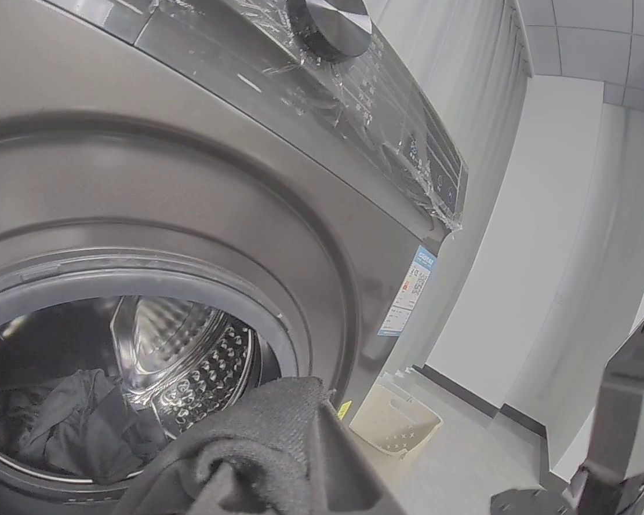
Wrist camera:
> farther from camera: point (168, 128) or point (110, 471)?
point (110, 471)
> How far from the camera would you say point (540, 299) is? Use centimetres. Leave out the unit.
204.7
> If you stretched a string from point (110, 471) straight to point (168, 128), how long would it be? Use centimetres. Leave out the unit.
37.0
> More than 80 centimetres between the camera and point (349, 357)?
no
> I want the one farther from the camera, point (193, 202) or point (290, 214).
point (290, 214)
> Give me the depth of point (423, 322). Use centimetres. Leave out the unit.
201.8
> how far apart point (423, 322) and point (290, 214)
Use centimetres. Leave out the unit.
201.5
